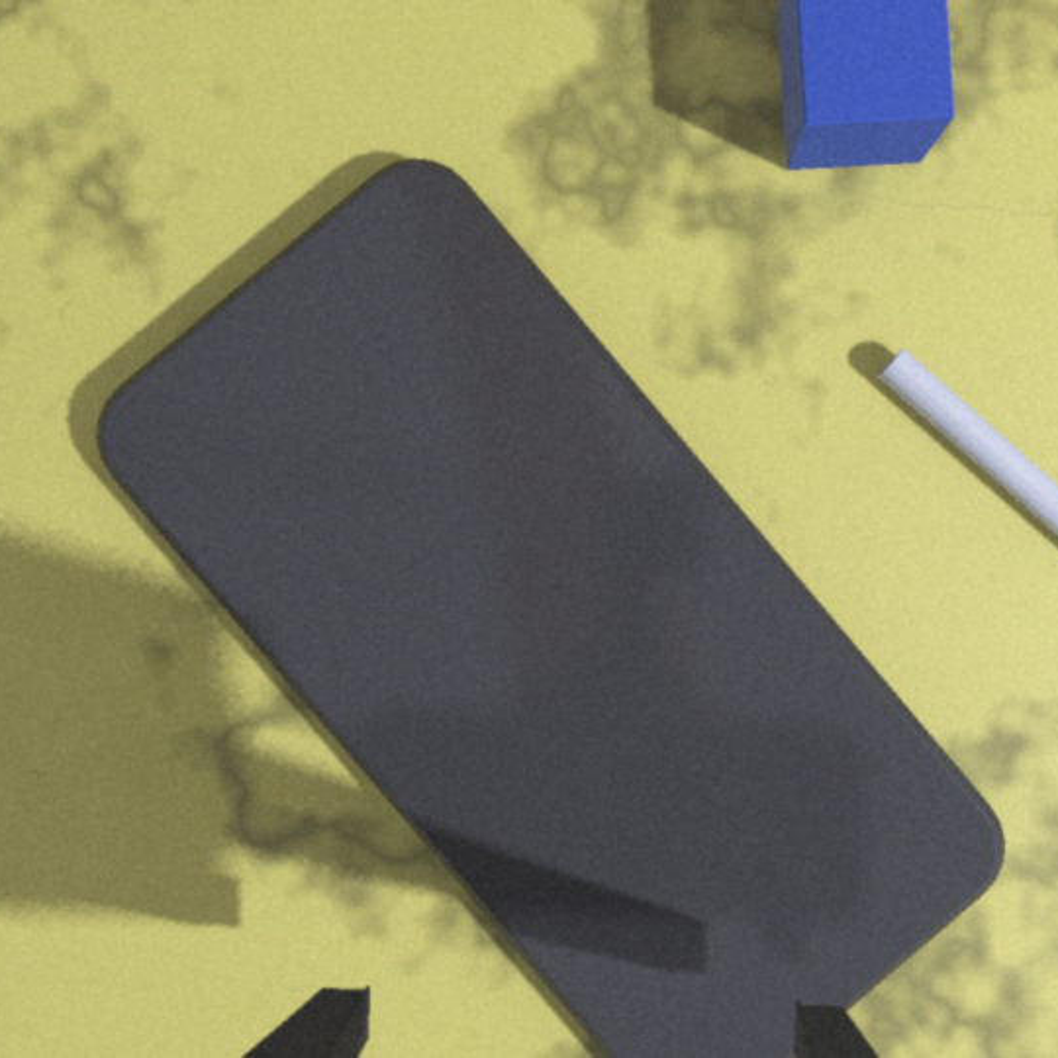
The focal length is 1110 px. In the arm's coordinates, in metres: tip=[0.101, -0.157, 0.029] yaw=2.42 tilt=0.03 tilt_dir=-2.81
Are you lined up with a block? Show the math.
Block: at (863, 81)
Spot straight below the gripper: (589, 974)
Gap right in the picture ≈ 0.036 m
Gap up in the picture ≈ 0.138 m
Picture right, in the arm's axes = (cos(yaw), sin(yaw)) = (cos(2.42), sin(2.42)) = (-0.751, 0.661)
Picture up, in the arm's axes = (-sin(yaw), cos(yaw)) = (-0.661, -0.751)
Move = gap right × picture right + gap up × picture up = 0.036 × (-0.751, 0.661) + 0.138 × (-0.661, -0.751) = (-0.118, -0.080) m
Goal = tip + move = (0.101, -0.157) + (-0.118, -0.080) = (-0.017, -0.237) m
Length of the move = √((-0.118)² + (-0.080)²) = 0.143 m
Lined up (within 0.02 m)? 0.143 ≥ 0.02, so no
